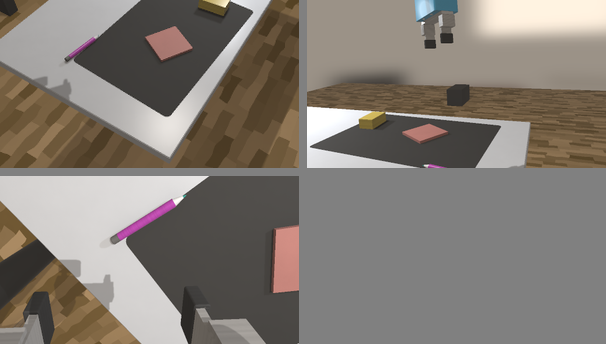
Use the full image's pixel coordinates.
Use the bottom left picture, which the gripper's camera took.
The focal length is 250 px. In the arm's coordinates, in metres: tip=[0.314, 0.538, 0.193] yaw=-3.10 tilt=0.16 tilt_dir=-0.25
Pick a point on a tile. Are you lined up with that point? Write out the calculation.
Tile: at (295, 258)
Where the gripper would land: (142, 211)
Gap right in the image ≈ 0.215 m
Gap up in the image ≈ -0.063 m
Image right, in the arm's axes = (cos(yaw), sin(yaw)) = (cos(-3.10), sin(-3.10)) = (-0.999, -0.042)
Image up, in the arm's axes = (-sin(yaw), cos(yaw)) = (0.042, -0.999)
Move = gap right × image right + gap up × image up = 0.215 × (-0.999, -0.042) + (-0.063) × (0.042, -0.999) = (-0.217, 0.054) m
Goal = tip + move = (0.314, 0.538) + (-0.217, 0.054) = (0.097, 0.592) m
Length of the move = √((-0.217)² + 0.054²) = 0.224 m
Lined up (within 0.02 m)? 0.224 ≥ 0.02, so no
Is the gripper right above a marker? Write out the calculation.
Marker: at (146, 219)
Where the gripper would land: (142, 211)
Gap right in the image ≈ 0.007 m
Gap up in the image ≈ -0.008 m
Image right, in the arm's axes = (cos(yaw), sin(yaw)) = (cos(-3.10), sin(-3.10)) = (-0.999, -0.042)
Image up, in the arm's axes = (-sin(yaw), cos(yaw)) = (0.042, -0.999)
Move = gap right × image right + gap up × image up = 0.007 × (-0.999, -0.042) + (-0.008) × (0.042, -0.999) = (-0.007, 0.008) m
Goal = tip + move = (0.314, 0.538) + (-0.007, 0.008) = (0.307, 0.546) m
Length of the move = √((-0.007)² + 0.008²) = 0.011 m
Lined up (within 0.02 m)? 0.011 < 0.02, so yes
